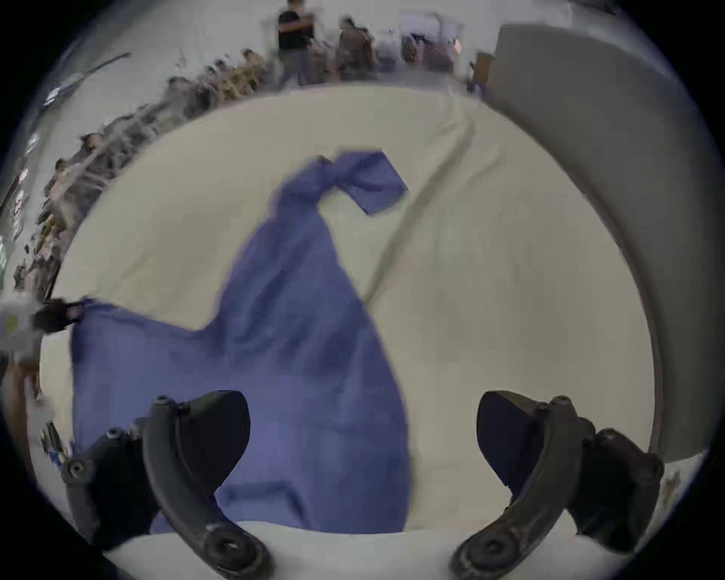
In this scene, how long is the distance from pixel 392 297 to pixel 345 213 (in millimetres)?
109

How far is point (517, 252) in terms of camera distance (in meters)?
0.199

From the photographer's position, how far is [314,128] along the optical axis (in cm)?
35.9

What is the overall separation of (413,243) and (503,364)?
138 mm

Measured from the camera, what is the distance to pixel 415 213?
0.727ft

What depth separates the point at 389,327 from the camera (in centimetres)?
16.2

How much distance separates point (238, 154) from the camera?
32.6 cm

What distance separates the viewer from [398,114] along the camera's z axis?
404mm

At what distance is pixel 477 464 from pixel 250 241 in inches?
11.86

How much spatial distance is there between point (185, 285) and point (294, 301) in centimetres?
13.8

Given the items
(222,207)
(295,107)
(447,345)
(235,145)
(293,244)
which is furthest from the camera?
(295,107)

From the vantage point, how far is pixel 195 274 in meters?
0.190

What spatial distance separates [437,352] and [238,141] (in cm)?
57.1

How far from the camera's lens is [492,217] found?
223 millimetres

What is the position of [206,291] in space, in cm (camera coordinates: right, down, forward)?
(-15.7, 0.1, 18.0)

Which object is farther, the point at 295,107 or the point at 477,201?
the point at 295,107

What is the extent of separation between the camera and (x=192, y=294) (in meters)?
0.179

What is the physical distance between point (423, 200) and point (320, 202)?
121 millimetres

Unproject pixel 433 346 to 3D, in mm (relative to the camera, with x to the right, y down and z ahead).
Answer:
(54, 43, 156)

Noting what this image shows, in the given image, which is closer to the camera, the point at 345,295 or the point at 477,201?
the point at 345,295

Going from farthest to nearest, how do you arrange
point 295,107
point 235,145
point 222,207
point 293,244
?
point 295,107
point 235,145
point 222,207
point 293,244

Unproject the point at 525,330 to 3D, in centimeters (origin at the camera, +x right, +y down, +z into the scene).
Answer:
(15.0, 3.7, 15.9)
